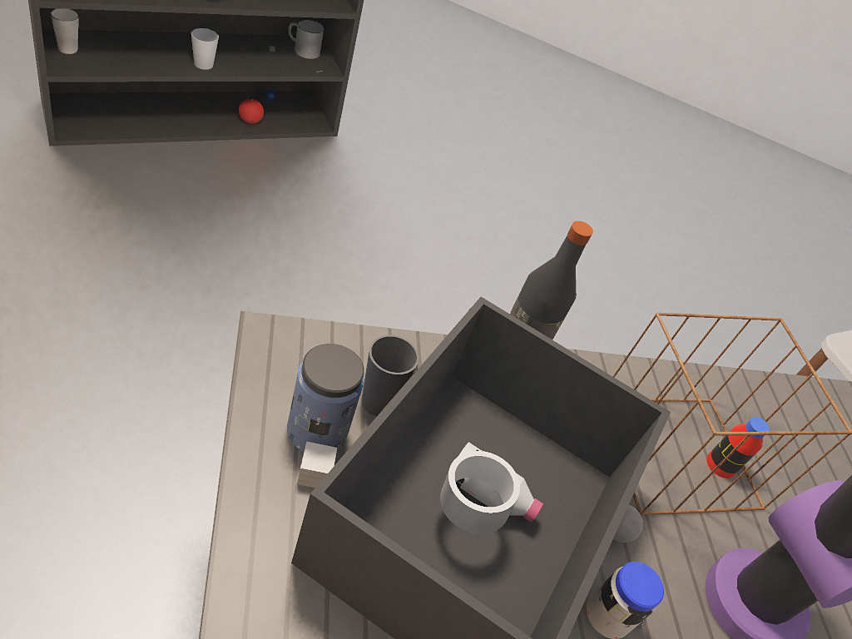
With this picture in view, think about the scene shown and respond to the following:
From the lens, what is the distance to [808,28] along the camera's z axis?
10.342ft

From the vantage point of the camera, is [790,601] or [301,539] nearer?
[301,539]

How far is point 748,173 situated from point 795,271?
1.960ft

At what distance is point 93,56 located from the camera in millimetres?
2240

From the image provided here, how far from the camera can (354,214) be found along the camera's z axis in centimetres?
242.2

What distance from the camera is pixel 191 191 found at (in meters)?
2.305

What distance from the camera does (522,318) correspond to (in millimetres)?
1122

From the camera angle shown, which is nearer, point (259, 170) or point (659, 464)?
point (659, 464)

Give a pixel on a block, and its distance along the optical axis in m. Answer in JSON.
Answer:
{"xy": [315, 463], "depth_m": 0.987}

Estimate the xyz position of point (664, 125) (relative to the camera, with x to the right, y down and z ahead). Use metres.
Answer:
(1.033, -0.842, 3.328)

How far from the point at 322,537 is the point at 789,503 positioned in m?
0.556

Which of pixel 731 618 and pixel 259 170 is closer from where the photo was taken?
pixel 731 618

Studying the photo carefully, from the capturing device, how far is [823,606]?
2.937 ft

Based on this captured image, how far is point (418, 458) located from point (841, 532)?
1.719ft

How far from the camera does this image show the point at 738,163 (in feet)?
10.705

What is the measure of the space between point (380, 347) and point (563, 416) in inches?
11.25

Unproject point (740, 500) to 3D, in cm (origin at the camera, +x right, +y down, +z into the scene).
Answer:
(48.0, 27.7, 117.4)

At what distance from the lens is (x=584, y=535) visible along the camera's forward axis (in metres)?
1.023
